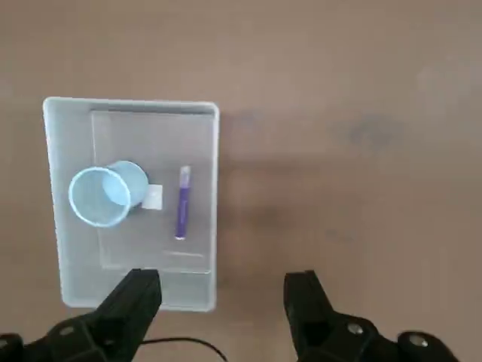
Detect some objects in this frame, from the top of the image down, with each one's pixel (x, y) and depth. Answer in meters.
- white plastic tray: [161, 136]; 0.499 m
- light blue cup: [101, 197]; 0.512 m
- purple marker: [181, 231]; 0.534 m

